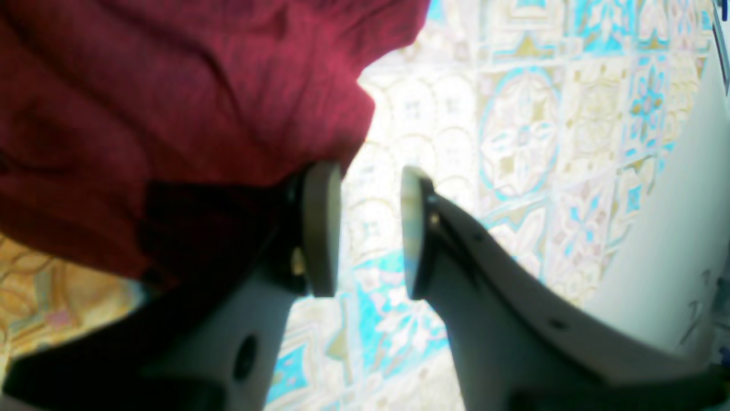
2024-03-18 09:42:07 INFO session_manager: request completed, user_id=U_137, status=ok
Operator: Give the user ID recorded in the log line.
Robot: U_137
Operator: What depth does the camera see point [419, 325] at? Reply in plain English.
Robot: The z-distance from the camera to point [419, 325] is 0.198 m.
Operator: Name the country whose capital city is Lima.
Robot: Peru
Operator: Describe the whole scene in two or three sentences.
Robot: A crumpled dark red cloth lies on a surface covered in a decorative tile pattern of blue, white and yellow. Two black gripper fingers reach in from the bottom of the view. The right side shows the edge of the patterned surface and a plain pale area beyond it.
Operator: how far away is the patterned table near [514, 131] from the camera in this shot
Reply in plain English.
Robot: The distance between the lens and the patterned table near [514, 131] is 0.203 m.
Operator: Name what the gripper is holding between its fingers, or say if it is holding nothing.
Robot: Nothing between its fingers
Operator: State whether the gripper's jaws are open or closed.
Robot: Open
